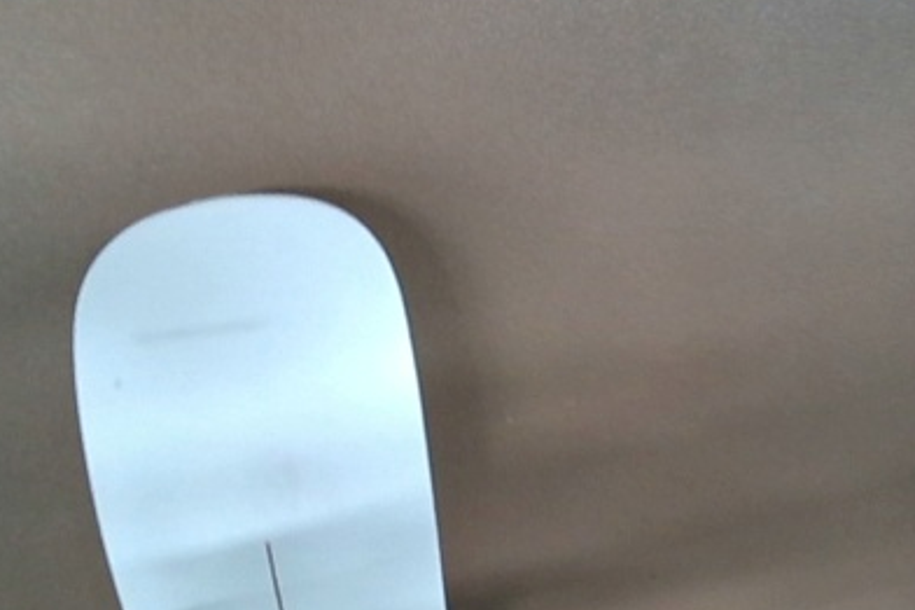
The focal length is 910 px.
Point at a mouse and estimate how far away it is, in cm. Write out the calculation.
Position in the image: (248, 391)
Opposite edges: (94, 501), (427, 451)
Span in pixels = √((427 - 94)² + (501 - 451)²) = 337 px
Actual span ≈ 5.9 cm
Depth = focal length · actual span / span in pixels = 910 · 5.9 / 337 = 15.9 cm
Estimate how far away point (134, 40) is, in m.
0.153
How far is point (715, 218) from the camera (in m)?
0.167
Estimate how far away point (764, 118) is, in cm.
16.2
